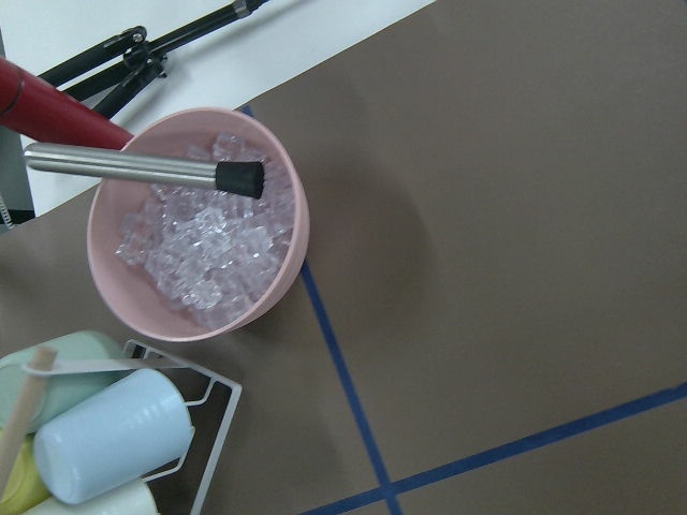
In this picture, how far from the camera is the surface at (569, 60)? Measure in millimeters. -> Around 434 millimeters.
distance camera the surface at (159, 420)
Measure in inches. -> 14.2 inches or so.
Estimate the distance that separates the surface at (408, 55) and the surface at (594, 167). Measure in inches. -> Roughly 7.9 inches.
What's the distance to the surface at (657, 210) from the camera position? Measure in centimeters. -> Roughly 39.2 centimeters.
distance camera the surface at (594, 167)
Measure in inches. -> The depth is 16.2 inches.
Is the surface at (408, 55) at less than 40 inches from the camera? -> Yes.
